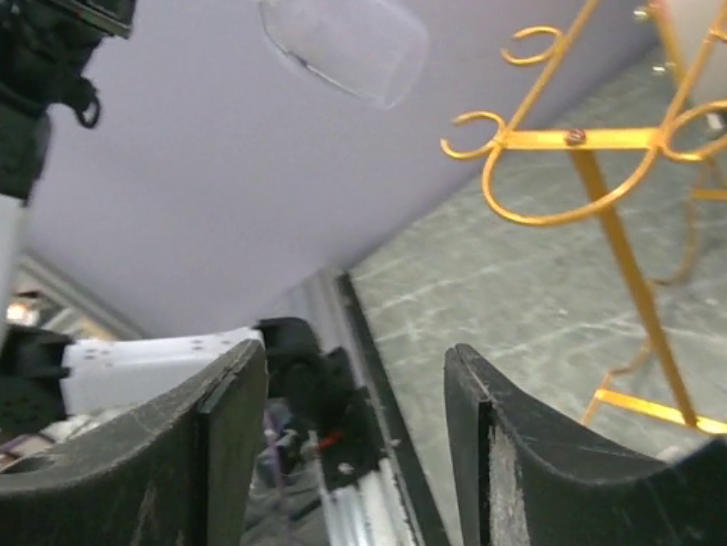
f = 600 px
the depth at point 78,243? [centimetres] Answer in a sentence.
The picture puts point 78,243 at a depth of 85.0 cm.
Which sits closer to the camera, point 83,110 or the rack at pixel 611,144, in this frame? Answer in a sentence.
In the depth comparison of point 83,110 and the rack at pixel 611,144, the closer one is the rack at pixel 611,144.
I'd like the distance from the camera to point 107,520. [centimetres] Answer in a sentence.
Looking through the camera, point 107,520 is about 6.2 cm away.
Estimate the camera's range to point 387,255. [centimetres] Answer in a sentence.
Point 387,255 has a depth from the camera of 89.0 cm.
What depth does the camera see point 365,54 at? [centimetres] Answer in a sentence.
Point 365,54 sits 34.7 cm from the camera.
